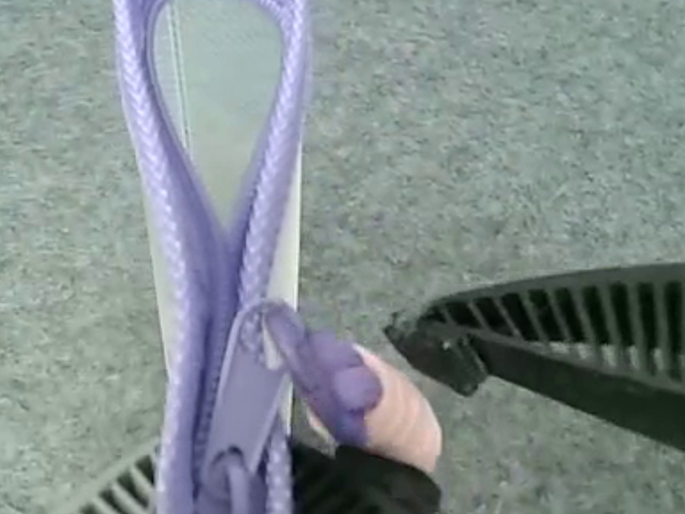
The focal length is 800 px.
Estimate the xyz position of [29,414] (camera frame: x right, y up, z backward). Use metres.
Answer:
(-0.120, -0.060, -0.298)

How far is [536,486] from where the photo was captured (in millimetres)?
334

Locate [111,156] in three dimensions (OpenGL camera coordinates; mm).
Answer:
(-108, 47, -372)

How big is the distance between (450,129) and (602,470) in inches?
7.35

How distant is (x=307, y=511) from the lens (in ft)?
0.356

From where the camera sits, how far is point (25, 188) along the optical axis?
1.151 feet

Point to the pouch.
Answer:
(175,266)

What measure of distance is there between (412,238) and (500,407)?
0.090 meters

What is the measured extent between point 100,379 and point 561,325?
0.231 meters

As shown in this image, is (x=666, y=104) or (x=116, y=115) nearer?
(x=116, y=115)

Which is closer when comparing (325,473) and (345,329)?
(325,473)

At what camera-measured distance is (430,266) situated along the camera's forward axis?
15.05 inches

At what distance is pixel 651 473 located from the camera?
35.0cm

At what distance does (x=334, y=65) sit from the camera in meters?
0.438

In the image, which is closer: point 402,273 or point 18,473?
point 18,473

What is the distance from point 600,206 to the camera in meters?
0.428

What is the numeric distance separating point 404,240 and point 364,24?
0.142 metres

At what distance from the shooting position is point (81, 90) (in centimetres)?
38.8
